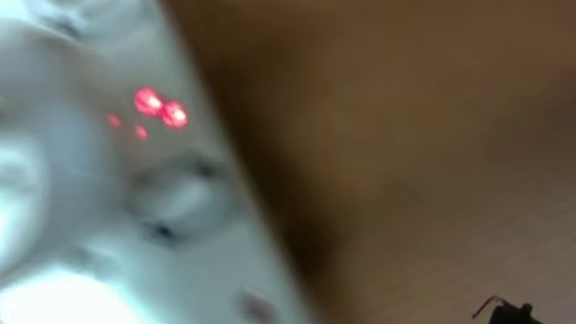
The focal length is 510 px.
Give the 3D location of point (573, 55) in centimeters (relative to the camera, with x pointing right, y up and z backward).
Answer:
(7.1, 2.7, -13.3)

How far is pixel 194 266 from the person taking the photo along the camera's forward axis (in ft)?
0.393

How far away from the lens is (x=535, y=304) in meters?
0.137

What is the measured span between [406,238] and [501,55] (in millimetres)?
53

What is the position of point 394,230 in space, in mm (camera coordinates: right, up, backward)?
(28, -18, -139)

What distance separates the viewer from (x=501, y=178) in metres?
0.136

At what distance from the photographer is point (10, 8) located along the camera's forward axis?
0.117 metres

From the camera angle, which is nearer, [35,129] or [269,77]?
[35,129]

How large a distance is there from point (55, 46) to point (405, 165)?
90 mm

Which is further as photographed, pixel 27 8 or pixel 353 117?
pixel 353 117

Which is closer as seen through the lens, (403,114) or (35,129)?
(35,129)

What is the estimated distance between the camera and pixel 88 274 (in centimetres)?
12.0

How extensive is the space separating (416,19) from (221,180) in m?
0.066

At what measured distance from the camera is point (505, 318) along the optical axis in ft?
0.307

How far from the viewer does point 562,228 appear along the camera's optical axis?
0.135 meters

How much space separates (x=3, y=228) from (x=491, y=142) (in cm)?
11.5

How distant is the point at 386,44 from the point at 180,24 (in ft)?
0.186

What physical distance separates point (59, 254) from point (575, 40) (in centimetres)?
13.1

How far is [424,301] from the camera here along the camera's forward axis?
0.455 feet

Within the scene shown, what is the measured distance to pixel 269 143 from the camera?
14.0 cm

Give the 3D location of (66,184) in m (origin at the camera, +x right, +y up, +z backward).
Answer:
(-0.040, -0.004, -0.089)
